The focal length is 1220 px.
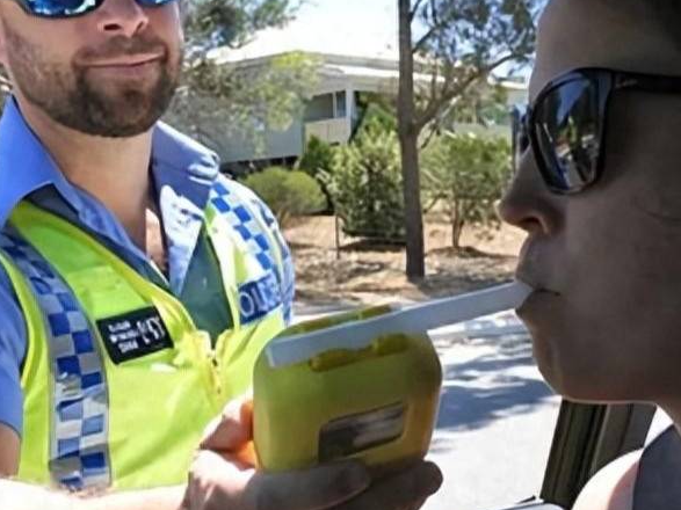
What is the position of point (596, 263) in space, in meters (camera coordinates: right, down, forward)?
(0.22, 0.01, 1.06)

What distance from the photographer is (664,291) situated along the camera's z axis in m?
1.05

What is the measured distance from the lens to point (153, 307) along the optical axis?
180 cm

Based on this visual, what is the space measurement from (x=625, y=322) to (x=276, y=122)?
1827cm

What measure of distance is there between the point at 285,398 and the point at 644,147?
0.38m

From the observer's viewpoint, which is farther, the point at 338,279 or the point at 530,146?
the point at 338,279

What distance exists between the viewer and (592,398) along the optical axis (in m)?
1.11

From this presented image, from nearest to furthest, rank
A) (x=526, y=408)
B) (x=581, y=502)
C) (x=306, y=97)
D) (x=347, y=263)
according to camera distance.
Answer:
(x=581, y=502), (x=526, y=408), (x=347, y=263), (x=306, y=97)

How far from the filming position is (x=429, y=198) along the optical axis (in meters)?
14.7

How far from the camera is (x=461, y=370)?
4.94 metres

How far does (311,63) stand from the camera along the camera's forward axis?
18553mm

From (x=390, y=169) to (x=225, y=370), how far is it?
13.6 m

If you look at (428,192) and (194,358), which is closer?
(194,358)

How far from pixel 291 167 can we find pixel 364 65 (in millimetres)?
2112

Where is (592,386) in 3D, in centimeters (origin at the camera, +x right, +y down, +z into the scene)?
(23, 12, 109)

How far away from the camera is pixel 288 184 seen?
1599 centimetres

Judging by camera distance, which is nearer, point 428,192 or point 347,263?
point 347,263

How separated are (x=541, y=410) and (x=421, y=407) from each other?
364cm

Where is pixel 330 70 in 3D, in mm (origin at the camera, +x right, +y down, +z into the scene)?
(-162, -2856, 18881)

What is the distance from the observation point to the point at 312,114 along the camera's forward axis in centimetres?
2043

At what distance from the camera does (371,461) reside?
1.11 metres

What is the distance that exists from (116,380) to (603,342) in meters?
0.86

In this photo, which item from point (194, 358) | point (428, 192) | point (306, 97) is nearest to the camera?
point (194, 358)
